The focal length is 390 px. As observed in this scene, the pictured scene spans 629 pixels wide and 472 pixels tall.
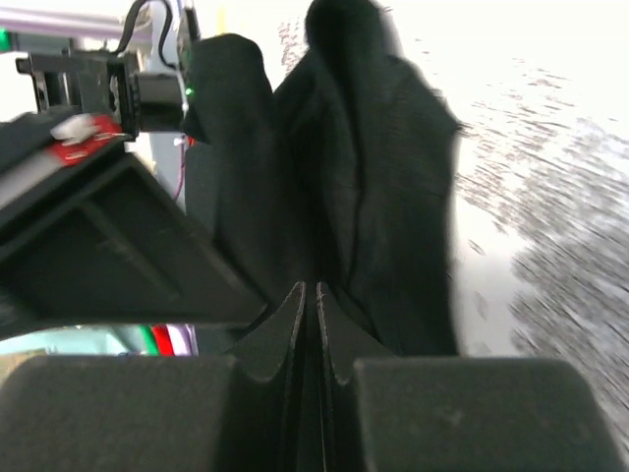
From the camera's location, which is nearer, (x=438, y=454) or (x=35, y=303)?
(x=438, y=454)

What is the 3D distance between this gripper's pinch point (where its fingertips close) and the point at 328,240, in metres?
0.047

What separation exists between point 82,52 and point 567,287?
0.434 m

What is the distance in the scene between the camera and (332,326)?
0.101m

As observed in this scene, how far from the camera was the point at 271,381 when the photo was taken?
0.222ft

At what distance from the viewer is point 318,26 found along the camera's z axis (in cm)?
16.7

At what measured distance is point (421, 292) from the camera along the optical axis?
15.1cm

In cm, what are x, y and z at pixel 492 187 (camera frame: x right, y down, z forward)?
(5.5, -1.6, 11.8)

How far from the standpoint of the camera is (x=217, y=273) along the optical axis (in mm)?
155

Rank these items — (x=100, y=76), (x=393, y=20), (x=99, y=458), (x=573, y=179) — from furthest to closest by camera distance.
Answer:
(x=100, y=76)
(x=393, y=20)
(x=573, y=179)
(x=99, y=458)

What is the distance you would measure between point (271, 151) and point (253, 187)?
0.054 feet

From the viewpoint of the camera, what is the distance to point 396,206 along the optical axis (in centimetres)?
15.5

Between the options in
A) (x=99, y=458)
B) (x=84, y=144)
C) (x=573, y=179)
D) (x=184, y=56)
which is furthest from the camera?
(x=184, y=56)

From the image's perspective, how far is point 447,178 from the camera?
133 millimetres

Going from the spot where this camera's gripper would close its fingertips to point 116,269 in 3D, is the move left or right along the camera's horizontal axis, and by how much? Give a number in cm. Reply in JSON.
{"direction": "left", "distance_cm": 7.0}

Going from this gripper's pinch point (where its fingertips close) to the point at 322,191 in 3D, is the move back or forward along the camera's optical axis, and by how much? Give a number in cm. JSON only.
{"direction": "forward", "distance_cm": 4.1}

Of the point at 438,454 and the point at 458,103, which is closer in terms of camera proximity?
the point at 438,454

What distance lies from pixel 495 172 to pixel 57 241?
144mm

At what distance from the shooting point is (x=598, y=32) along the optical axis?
8.9 cm

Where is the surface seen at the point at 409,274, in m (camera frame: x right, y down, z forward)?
(0.038, 0.014, 0.155)

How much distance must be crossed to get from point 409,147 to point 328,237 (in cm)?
6.4

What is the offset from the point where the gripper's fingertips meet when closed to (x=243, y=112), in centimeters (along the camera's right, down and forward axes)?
(-2.8, -7.2, 0.9)

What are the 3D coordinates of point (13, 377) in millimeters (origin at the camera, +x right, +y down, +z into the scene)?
(-26, 12, 33)

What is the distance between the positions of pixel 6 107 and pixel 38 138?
0.965 ft

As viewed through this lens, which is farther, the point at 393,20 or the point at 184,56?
the point at 184,56

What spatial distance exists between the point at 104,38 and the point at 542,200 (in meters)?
0.731

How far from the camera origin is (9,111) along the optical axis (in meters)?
0.330
